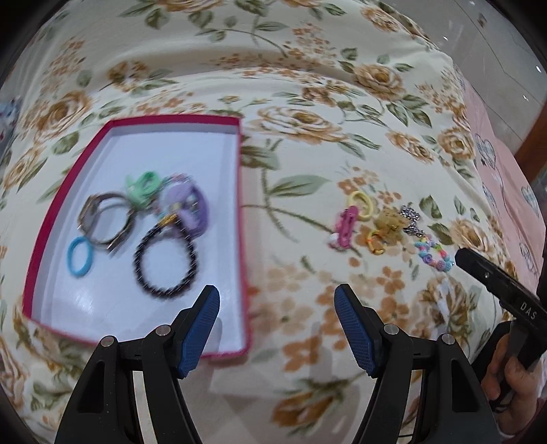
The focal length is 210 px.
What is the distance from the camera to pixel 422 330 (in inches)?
6.04

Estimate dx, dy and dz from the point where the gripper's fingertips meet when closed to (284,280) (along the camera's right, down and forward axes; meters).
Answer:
(0.007, 0.003, 0.039)

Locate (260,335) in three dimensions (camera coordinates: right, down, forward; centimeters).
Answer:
(-1.2, 7.5, 14.2)

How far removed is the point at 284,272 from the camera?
173 millimetres

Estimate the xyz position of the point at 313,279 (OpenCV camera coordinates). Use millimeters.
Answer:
(31, 38, 173)

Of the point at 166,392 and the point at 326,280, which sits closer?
the point at 166,392

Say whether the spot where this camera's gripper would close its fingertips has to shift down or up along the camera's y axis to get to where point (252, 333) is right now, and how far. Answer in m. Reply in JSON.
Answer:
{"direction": "down", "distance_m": 0.039}

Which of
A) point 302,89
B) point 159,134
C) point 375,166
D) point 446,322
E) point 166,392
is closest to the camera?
point 166,392

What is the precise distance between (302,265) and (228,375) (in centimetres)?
10.9

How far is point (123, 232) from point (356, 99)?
1.839 ft

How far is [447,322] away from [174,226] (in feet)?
0.977

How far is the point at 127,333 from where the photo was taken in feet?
0.395

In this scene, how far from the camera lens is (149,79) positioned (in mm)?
308

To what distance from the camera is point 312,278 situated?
17.4cm

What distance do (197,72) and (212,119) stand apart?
0.246 metres

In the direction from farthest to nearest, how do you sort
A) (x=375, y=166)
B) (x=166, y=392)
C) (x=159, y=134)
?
1. (x=375, y=166)
2. (x=159, y=134)
3. (x=166, y=392)

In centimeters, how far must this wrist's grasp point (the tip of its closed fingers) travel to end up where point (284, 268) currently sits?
4.6

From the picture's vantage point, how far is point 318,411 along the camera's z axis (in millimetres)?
110

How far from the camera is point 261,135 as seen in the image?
0.918 feet

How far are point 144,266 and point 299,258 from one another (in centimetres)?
13.7

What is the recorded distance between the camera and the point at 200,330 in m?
0.083

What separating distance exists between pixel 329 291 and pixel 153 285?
0.479 feet

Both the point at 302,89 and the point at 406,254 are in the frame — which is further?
the point at 302,89

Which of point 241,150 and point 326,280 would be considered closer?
point 326,280

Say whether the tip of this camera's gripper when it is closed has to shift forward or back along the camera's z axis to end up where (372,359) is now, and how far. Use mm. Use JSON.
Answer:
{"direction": "back", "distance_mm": 69}

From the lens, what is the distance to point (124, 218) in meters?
0.169

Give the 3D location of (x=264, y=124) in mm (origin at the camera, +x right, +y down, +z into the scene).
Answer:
(-19, -169, 292)
